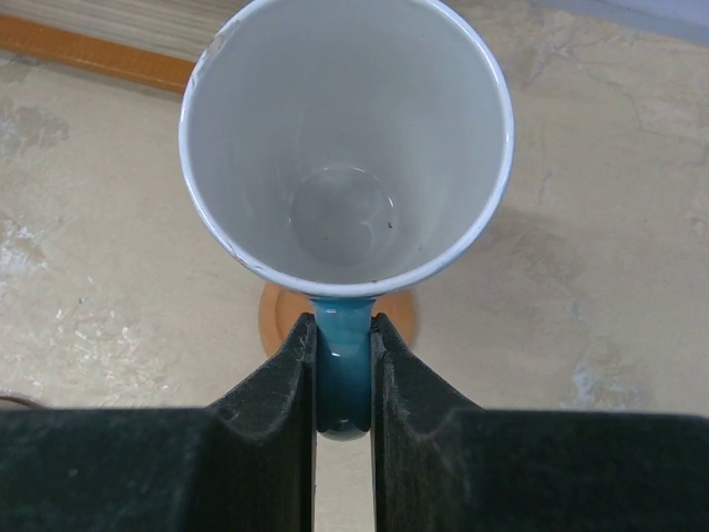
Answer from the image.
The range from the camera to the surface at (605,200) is 30.9 cm.
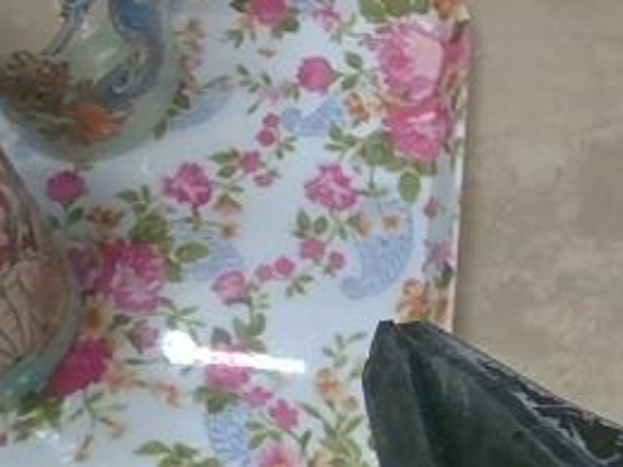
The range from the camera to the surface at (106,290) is 37.5 cm.
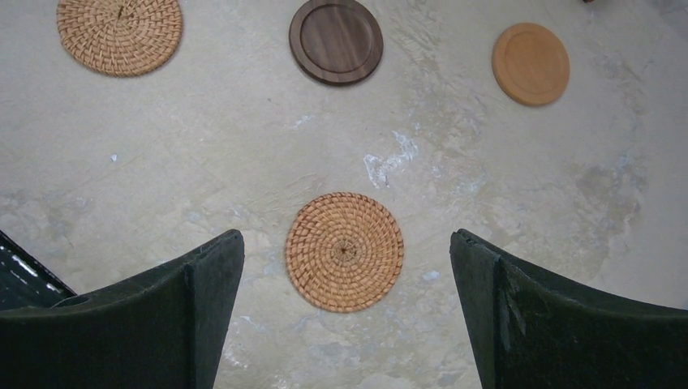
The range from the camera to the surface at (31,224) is 27.6 cm.
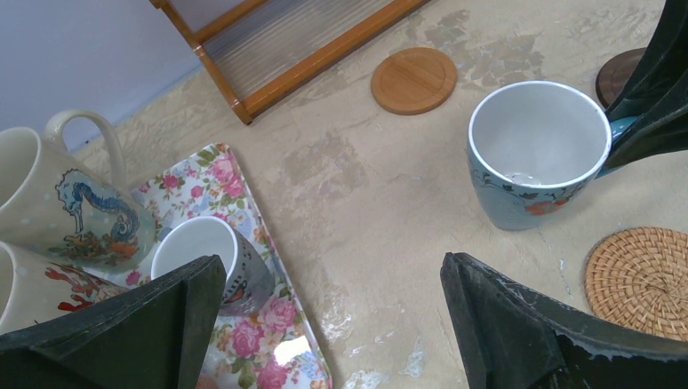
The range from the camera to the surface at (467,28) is 42.6 cm.
